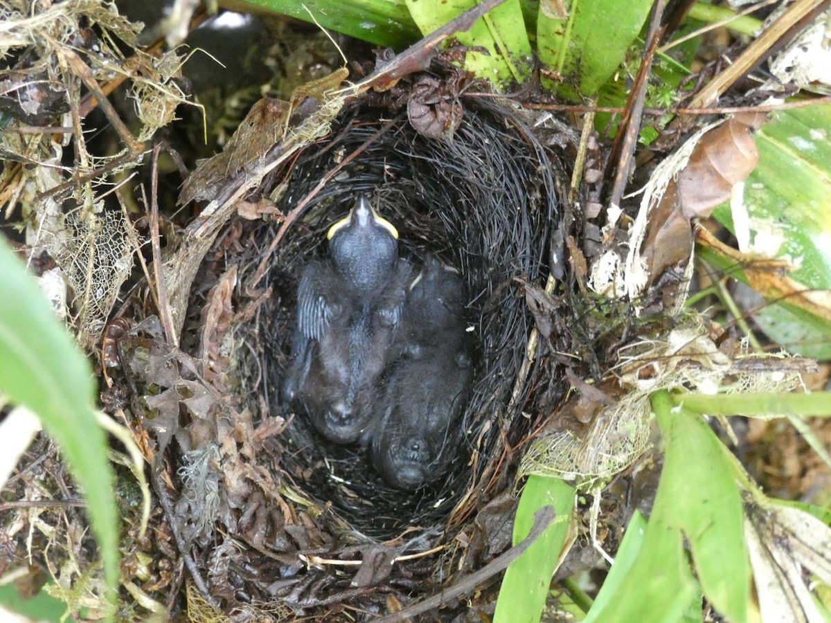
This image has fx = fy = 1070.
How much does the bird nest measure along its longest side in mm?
126
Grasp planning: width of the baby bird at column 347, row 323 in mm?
25
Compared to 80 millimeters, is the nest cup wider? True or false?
false
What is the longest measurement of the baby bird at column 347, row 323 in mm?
60
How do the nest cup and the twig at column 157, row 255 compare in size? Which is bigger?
nest cup
